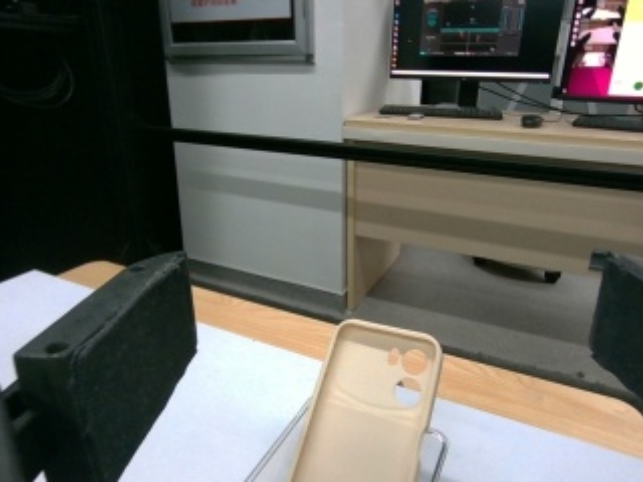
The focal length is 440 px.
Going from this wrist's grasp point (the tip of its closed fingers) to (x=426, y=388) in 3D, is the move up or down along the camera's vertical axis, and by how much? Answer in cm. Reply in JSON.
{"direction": "down", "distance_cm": 9.2}

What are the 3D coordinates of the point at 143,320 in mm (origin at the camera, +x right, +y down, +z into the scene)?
(-30, 14, 78)

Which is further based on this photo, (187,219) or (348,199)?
(187,219)

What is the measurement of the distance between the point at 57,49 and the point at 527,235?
157.0 centimetres

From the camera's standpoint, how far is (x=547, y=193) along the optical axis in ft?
4.035

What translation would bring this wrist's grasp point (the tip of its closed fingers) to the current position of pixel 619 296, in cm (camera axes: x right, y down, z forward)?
(4.2, 0.5, -2.9)

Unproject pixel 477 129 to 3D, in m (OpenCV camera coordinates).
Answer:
(0.463, -0.330, 1.260)

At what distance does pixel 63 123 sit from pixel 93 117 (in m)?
0.098

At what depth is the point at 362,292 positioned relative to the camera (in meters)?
1.782

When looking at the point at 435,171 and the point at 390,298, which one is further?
the point at 390,298

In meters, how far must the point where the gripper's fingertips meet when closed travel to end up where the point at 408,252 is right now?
2.168

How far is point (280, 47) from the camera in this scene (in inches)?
55.88

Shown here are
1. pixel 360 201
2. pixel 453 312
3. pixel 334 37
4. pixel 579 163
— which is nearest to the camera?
pixel 579 163

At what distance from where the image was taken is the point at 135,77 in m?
1.466

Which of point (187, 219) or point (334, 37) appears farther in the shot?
point (187, 219)

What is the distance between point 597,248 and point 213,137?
46.73 inches

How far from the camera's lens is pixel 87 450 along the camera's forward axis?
6.3 cm

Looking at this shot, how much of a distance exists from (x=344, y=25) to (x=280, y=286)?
1.005 meters

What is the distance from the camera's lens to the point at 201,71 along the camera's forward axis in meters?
1.618

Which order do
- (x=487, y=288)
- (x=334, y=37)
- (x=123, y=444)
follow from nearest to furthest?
1. (x=123, y=444)
2. (x=334, y=37)
3. (x=487, y=288)

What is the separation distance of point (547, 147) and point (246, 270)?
4.079 ft

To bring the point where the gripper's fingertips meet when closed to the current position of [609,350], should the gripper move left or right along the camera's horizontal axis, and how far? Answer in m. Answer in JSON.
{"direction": "right", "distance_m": 0.042}

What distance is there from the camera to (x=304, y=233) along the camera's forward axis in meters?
1.676

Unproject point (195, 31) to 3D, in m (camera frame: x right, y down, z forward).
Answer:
(-0.438, -0.739, 1.563)

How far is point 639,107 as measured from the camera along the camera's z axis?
1425mm

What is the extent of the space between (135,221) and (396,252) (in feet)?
3.791

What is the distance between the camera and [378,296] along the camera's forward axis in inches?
72.14
